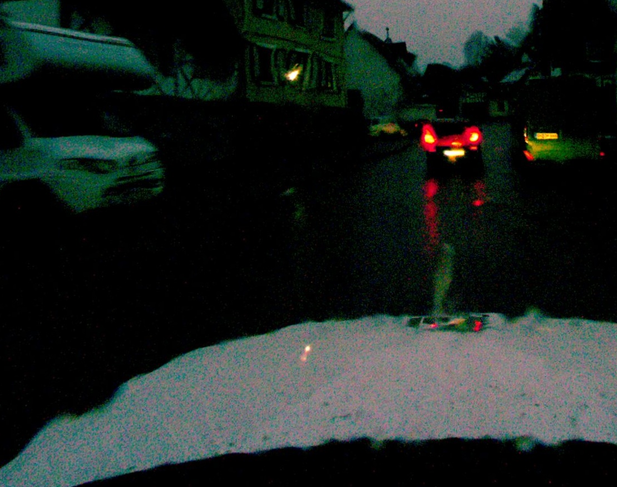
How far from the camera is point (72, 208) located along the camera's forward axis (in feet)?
26.4

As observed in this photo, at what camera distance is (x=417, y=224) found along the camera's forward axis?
25.1 ft

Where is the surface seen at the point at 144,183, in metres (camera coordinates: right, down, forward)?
(-2.34, -0.94, 8.82)

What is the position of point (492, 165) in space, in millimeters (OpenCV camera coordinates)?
(5028, -1980, 14307)

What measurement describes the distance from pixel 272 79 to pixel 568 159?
47.3 ft

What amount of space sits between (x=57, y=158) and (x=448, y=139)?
9.40 metres

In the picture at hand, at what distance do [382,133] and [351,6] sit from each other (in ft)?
27.6

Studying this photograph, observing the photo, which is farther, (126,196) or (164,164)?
(164,164)

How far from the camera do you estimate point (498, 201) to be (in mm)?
9134

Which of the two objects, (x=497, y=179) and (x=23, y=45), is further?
(x=497, y=179)

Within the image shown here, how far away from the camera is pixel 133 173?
8628 millimetres

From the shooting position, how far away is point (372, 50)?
44927 mm

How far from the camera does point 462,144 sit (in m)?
14.1

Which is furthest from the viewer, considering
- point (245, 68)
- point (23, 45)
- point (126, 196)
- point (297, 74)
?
point (297, 74)

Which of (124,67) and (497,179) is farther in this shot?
(497,179)

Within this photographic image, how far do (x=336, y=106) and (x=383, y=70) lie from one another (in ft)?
61.1

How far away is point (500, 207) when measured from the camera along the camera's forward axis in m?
8.52

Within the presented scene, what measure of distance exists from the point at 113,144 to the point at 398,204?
4.42m

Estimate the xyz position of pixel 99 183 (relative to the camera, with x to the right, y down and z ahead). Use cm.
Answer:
(-269, -86, 808)

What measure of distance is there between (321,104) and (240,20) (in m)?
7.50

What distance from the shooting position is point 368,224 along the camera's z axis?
7801 millimetres

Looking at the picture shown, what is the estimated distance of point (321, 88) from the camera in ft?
88.1

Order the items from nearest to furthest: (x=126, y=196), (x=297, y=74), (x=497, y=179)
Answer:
(x=126, y=196) → (x=497, y=179) → (x=297, y=74)
